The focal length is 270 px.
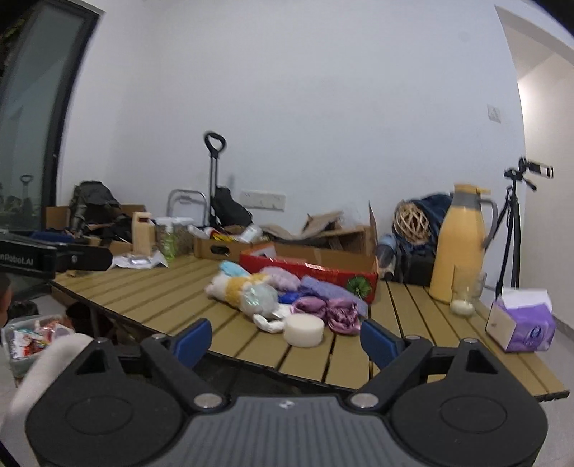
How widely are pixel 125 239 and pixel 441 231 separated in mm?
1224

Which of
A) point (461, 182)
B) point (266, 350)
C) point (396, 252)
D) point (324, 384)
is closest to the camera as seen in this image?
point (324, 384)

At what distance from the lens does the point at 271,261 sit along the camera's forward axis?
23.54 inches

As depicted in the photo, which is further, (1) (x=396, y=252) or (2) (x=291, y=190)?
(2) (x=291, y=190)

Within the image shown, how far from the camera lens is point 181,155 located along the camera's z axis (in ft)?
4.772

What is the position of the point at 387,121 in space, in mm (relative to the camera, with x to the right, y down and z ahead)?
(499, -692, 1150)

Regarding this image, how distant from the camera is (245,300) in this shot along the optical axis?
0.420 m

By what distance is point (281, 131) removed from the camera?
4.241 feet

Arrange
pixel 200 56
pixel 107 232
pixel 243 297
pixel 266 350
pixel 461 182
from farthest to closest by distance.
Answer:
1. pixel 200 56
2. pixel 461 182
3. pixel 107 232
4. pixel 243 297
5. pixel 266 350

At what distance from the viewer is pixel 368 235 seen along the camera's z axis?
928 mm

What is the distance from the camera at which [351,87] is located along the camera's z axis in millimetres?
1156

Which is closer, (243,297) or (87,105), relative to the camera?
(243,297)

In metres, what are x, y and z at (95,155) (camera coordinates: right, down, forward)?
(-1.473, -0.801, 1.537)

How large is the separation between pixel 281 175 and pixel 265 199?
0.151m

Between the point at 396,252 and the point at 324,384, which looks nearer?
the point at 324,384

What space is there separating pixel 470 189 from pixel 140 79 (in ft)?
7.030

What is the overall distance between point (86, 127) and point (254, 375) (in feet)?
7.030

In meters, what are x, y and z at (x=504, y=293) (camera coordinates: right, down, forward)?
(0.416, 0.064, 0.385)

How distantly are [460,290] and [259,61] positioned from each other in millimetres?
1521

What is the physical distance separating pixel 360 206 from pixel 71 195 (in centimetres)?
194.0

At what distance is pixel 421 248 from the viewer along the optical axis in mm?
1039

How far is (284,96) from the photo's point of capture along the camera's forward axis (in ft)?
4.101

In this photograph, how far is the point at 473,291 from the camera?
47.2 centimetres
